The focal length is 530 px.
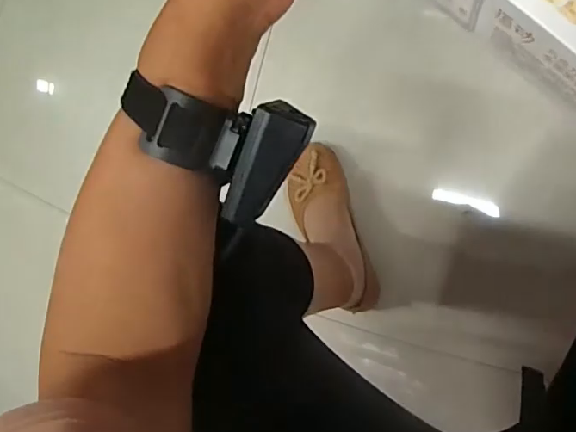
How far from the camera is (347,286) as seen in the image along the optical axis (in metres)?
0.686

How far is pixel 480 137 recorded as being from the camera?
0.716m

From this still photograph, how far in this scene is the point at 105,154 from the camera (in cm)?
27.7

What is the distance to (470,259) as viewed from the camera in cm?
71.8

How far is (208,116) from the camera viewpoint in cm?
27.6

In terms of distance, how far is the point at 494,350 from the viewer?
732 mm

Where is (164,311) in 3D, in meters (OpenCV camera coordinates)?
(-0.071, 0.053, 0.291)

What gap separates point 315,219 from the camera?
0.759 meters

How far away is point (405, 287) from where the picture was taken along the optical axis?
76.4cm

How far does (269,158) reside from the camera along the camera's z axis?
28.8 cm

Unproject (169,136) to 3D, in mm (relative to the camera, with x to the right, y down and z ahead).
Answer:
(-62, -39, 268)

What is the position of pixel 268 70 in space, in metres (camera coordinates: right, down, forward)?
(-0.036, -0.228, 0.827)
